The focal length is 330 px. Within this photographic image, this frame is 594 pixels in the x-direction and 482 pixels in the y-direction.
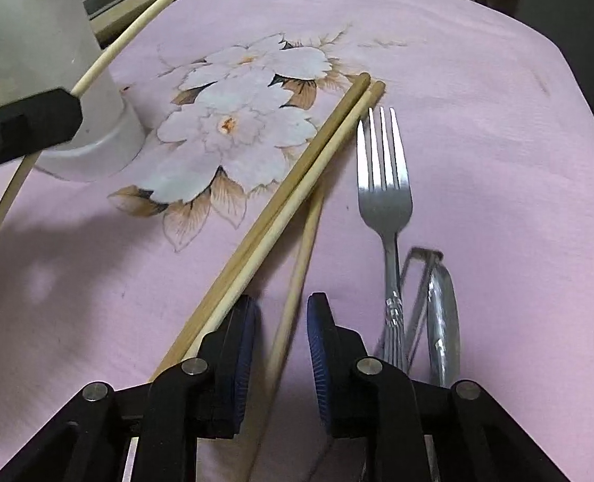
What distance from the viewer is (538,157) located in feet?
0.485

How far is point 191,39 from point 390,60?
175 mm

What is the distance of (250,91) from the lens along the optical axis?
0.616 feet

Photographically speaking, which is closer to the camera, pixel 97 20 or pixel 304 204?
pixel 304 204

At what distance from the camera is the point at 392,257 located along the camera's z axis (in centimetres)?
13.0

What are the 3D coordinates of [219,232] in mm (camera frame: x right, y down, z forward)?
(-34, -4, 141)

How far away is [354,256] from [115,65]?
272mm

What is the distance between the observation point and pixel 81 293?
0.411 ft

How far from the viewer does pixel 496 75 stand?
0.194m

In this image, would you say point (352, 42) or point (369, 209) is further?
point (352, 42)

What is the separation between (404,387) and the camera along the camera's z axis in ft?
0.234

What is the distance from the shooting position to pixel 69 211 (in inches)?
5.92

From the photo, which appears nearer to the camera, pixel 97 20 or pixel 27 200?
pixel 27 200

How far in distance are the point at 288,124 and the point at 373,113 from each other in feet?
0.163

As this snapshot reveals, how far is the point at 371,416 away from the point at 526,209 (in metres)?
0.127

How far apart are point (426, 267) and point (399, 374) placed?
5.9cm

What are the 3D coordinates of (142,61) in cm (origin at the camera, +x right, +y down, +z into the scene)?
(-13.4, -15.6, 23.1)

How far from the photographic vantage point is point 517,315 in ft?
0.357

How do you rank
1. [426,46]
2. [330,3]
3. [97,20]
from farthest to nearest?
1. [97,20]
2. [330,3]
3. [426,46]

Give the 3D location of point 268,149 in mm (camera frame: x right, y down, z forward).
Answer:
(-14, -47, 164)

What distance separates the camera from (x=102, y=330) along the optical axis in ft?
0.383

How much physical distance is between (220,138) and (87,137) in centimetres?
7.5

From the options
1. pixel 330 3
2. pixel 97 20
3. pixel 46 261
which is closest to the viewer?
pixel 46 261
